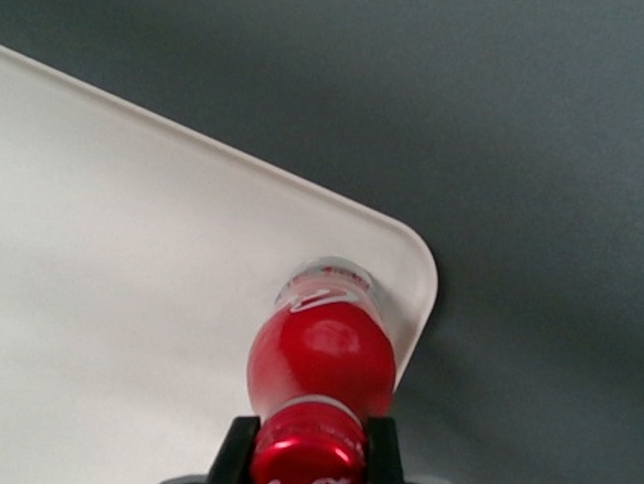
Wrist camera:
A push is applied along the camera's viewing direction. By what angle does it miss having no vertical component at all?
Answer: approximately 84°
